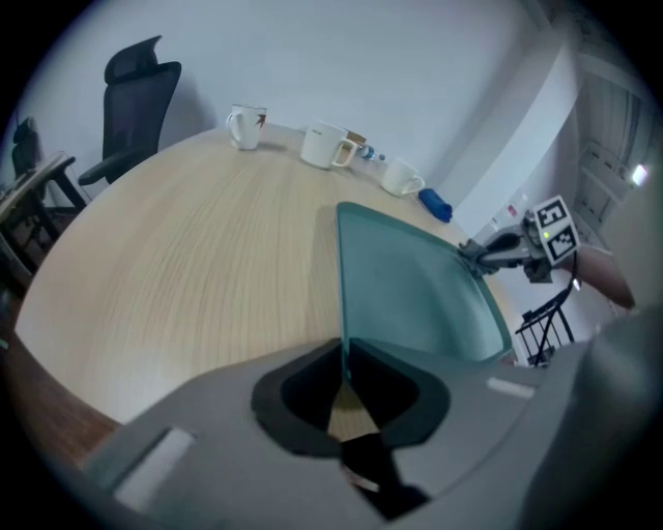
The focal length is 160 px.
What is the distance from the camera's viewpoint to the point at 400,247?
8.98 inches

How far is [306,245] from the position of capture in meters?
0.158

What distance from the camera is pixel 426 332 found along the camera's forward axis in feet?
0.485

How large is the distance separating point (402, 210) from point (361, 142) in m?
0.542

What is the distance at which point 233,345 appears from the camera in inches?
3.14

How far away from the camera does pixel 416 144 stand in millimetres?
751

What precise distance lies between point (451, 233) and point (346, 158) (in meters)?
0.446

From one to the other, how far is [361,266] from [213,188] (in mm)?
211

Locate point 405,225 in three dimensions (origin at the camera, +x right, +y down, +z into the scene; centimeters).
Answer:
(12.8, -7.0, 26.7)

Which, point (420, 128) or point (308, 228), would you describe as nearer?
point (308, 228)

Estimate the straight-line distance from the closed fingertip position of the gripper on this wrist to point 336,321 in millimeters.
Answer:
15

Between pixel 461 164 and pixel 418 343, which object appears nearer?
pixel 418 343

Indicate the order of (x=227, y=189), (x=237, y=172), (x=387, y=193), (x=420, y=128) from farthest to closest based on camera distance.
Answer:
1. (x=420, y=128)
2. (x=387, y=193)
3. (x=237, y=172)
4. (x=227, y=189)

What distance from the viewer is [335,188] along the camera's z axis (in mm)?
281

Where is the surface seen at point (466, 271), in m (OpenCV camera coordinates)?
(0.284, 0.018, 0.279)

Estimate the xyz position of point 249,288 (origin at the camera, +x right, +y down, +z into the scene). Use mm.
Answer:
(-65, 19, 107)

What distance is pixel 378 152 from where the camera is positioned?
786mm

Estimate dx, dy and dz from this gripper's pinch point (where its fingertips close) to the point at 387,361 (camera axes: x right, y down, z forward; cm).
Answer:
(2.0, 0.0, -3.6)

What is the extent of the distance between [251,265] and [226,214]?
7.4 cm

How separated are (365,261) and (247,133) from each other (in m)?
0.356

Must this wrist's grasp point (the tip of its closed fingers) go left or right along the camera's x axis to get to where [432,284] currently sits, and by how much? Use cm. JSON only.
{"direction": "right", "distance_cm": 13.1}

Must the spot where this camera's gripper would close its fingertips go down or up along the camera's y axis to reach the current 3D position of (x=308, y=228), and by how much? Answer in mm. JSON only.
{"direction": "up", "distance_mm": 95}

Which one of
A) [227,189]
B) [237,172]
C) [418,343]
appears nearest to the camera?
[418,343]

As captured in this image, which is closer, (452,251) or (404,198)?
(452,251)

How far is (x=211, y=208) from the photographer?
0.455ft

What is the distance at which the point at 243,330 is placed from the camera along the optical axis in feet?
0.288

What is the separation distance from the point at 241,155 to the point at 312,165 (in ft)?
0.507
